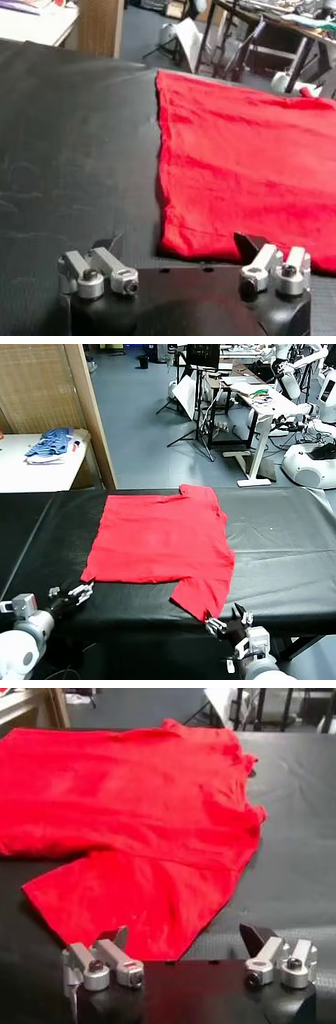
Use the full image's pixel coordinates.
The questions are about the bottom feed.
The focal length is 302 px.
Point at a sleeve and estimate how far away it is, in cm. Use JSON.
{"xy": [141, 893], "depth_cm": 26.2}
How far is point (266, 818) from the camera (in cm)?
38.4
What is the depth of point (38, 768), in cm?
48.7
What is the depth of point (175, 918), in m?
0.24
